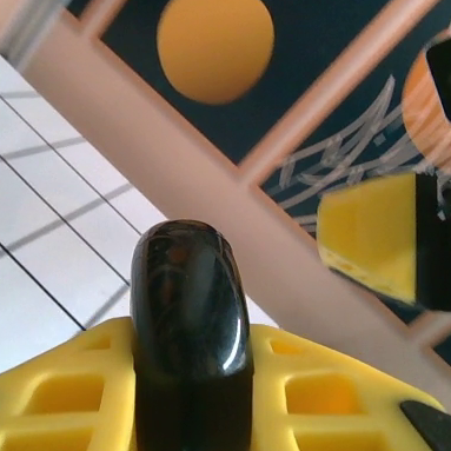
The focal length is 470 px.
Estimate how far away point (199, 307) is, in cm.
7.2
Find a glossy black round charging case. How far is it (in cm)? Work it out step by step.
Pixel: (190, 304)
Edge pixels: (134, 342), (249, 337)
Span in pixels = √((249 − 134)² + (342 − 337)²) = 115 px
Actual span ≈ 1.8 cm
Distance from the camera = focal length × actual span ÷ span in pixels = 470 × 1.8 ÷ 115 = 7.4 cm
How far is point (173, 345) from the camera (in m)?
0.069
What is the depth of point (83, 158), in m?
0.650
